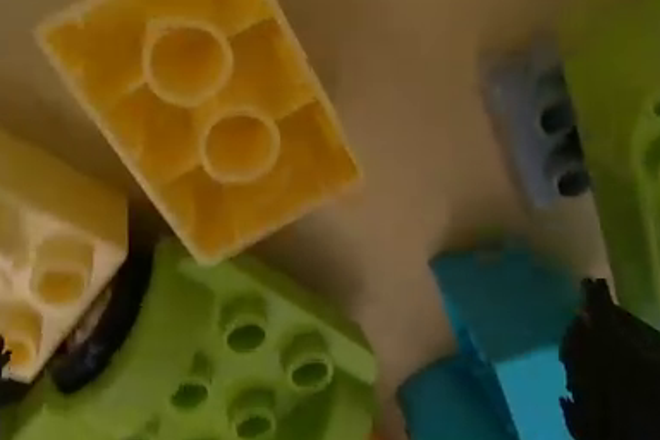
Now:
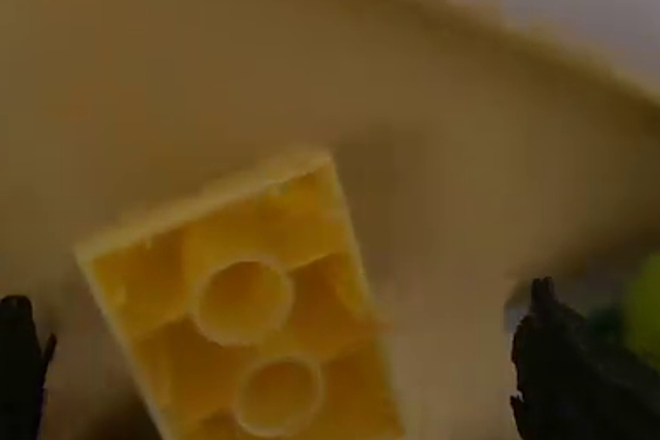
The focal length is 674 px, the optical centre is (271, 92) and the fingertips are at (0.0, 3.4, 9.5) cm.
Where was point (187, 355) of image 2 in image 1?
[157, 118]
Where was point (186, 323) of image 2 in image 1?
[146, 89]
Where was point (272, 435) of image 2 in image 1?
[237, 181]
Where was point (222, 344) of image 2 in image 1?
[176, 104]
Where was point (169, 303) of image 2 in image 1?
[128, 73]
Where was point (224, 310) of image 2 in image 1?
[177, 75]
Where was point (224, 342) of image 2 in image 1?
[177, 102]
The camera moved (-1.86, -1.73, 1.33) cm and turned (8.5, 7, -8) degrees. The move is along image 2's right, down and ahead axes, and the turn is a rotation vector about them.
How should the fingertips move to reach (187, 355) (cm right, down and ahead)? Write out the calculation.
In image 1: (157, 118)
Lens distortion: small
Corrected for the turn = (157, 118) rotated by (-8.5, -7, 8) degrees = (58, 199)
Disparity in y = 199 - 355 = -156 px
Pixels from centre = 199 - 92 = 107 px
Depth = (focal length * move down - pixels from centre * move ahead) / disparity = (674 * (-1.73) - 107 * 1.33) / (-156) = (-1166.02 - 142.31) / (-156) = -1308.33 / (-156) = 8.4 cm
Right of the camera = (x - centre x) * depth / focal length = (187 - 271) * 8.4 / 674 = -1.0 cm
Down from the camera = (y - centre y) * depth / focal length = (355 - 92) * 8.4 / 674 = 3.3 cm
From the fingertips = (right, down, depth) - fingertips = (-1.0, 3.3, 8.4) - (0.0, 3.4, 9.5) = (-1.0, -0.1, -1.1) cm
If I closed now, would that point be between the fingertips? yes
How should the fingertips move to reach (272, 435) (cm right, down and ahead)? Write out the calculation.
In image 1: (237, 181)
Lens distortion: small
Corrected for the turn = (237, 181) rotated by (-8.5, -7, 8) degrees = (131, 276)
Disparity in y = 276 - 435 = -159 px
Pixels from centre = 276 - 92 = 184 px
Depth = (focal length * move down - pixels from centre * move ahead) / disparity = (674 * (-1.73) - 184 * 1.33) / (-159) = (-1166.02 - 244.72) / (-159) = -1410.74 / (-159) = 8.9 cm
Right of the camera = (x - centre x) * depth / focal length = (272 - 271) * 8.9 / 674 = 0.0 cm
Down from the camera = (y - centre y) * depth / focal length = (435 - 92) * 8.9 / 674 = 4.5 cm
From the fingertips = (right, down, depth) - fingertips = (0.0, 4.5, 8.9) - (0.0, 3.4, 9.5) = (0.0, 1.1, -0.6) cm
If I closed now, would that point be between the fingertips? yes
